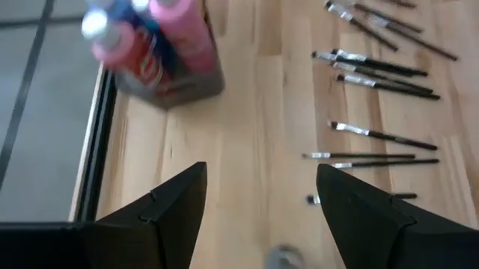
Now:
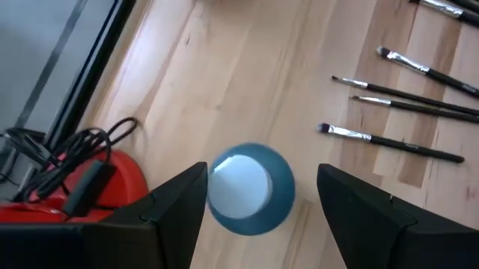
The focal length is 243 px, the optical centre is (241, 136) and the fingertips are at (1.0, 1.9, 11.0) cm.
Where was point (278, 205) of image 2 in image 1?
out of view
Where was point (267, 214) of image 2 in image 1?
out of view
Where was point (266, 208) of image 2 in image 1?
out of view
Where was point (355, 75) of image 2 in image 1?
[318, 148]
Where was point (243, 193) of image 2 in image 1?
out of view
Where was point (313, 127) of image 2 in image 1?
[302, 200]
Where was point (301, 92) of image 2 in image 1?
[282, 172]
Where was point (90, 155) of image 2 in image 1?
out of view
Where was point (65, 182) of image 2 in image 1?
out of view
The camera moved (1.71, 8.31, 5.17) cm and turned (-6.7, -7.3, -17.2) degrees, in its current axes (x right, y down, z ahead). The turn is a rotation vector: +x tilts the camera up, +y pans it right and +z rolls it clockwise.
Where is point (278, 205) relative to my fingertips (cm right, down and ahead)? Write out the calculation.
In image 1: out of view, so can't triangulate
Depth by eye ≈ 12.1 cm
Right of the camera = (x - centre x) * depth / focal length = (278 - 241) * 12.1 / 243 = 1.8 cm
Down from the camera = (y - centre y) * depth / focal length = (205 - 136) * 12.1 / 243 = 3.4 cm
From the fingertips = (right, down, depth) - fingertips = (1.8, 3.4, 12.1) - (1.0, 1.9, 11.0) = (0.8, 1.5, 1.1) cm
Would closing now pinch that exact spot? no
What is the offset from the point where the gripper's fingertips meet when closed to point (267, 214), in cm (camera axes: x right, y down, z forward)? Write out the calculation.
In image 1: out of view, so can't triangulate
Depth by eye ≈ 11.7 cm
Right of the camera = (x - centre x) * depth / focal length = (267 - 241) * 11.7 / 243 = 1.3 cm
Down from the camera = (y - centre y) * depth / focal length = (214 - 136) * 11.7 / 243 = 3.8 cm
From the fingertips = (right, down, depth) - fingertips = (1.3, 3.8, 11.7) - (1.0, 1.9, 11.0) = (0.3, 1.9, 0.7) cm
Would closing now pinch that exact spot? no
